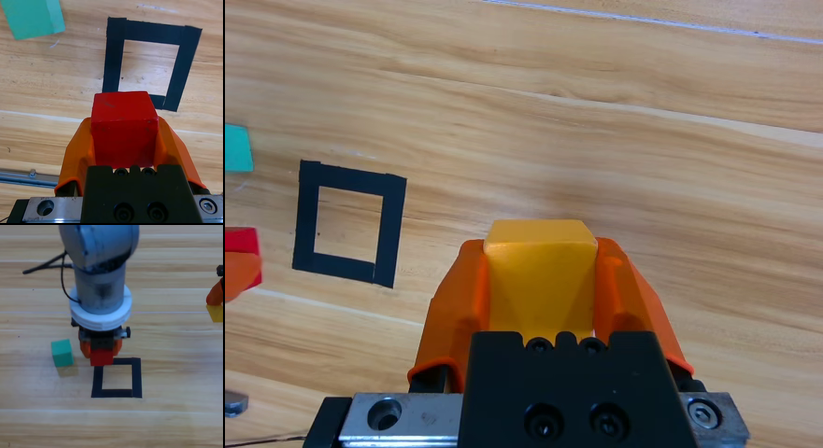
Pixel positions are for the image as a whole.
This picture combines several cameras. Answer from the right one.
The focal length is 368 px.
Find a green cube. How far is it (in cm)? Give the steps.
Position in the image: (237, 147)
Edges: (239, 126), (239, 172)
Apparent size = 172 − 126 = 46 px
Real size ≈ 4.2 cm
Distance = focal length × real size ÷ apparent size = 368 × 4.2 ÷ 46 = 33.6 cm
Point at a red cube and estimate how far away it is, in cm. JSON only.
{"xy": [239, 242], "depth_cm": 23.8}
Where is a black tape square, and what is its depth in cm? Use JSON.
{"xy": [349, 225], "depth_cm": 33.4}
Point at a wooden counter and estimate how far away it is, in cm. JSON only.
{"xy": [646, 169], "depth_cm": 30.0}
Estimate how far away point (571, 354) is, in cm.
7.8
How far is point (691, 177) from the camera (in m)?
0.30
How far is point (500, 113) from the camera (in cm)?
30.7
